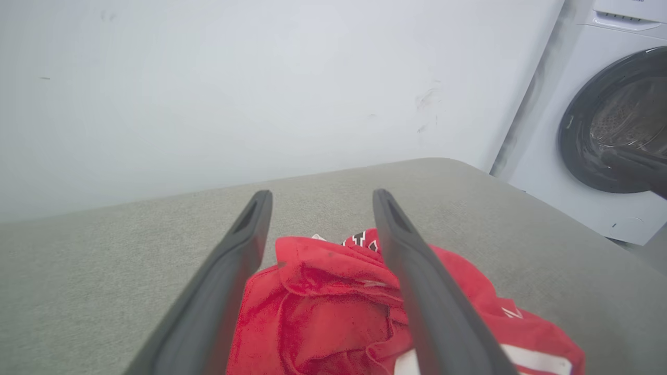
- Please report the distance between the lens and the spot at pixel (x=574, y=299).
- 29.4 cm.
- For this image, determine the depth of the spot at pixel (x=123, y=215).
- 33.6 cm.
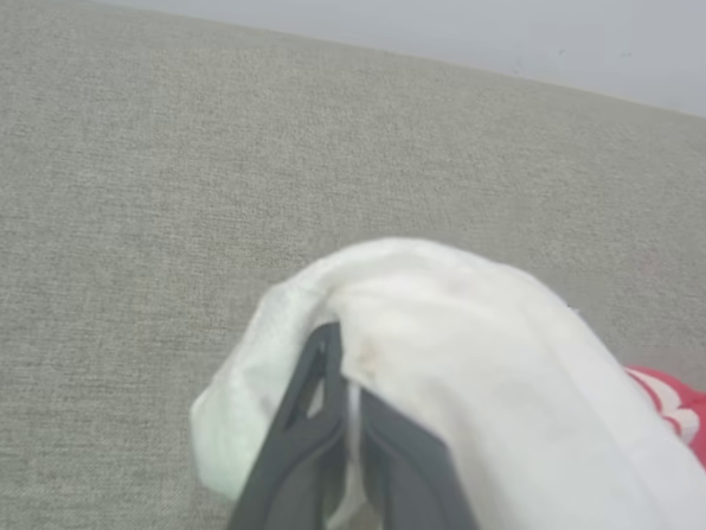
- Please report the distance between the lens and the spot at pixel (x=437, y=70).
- 39.5 cm.
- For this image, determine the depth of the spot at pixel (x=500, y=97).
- 38.5 cm.
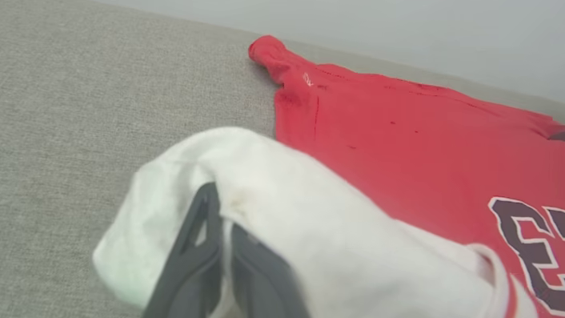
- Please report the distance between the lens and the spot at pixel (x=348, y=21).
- 57.3 cm.
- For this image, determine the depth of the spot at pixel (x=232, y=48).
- 34.9 cm.
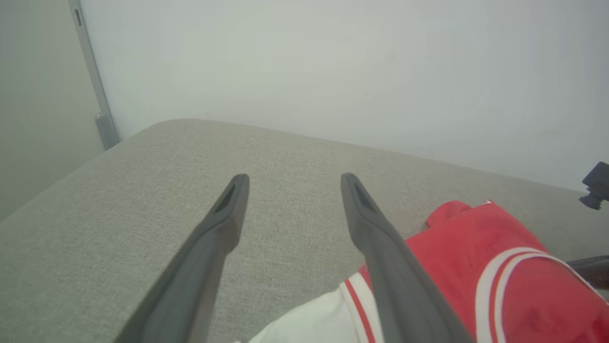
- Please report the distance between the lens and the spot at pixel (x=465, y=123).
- 57.4 cm.
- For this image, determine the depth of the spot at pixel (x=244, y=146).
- 40.4 cm.
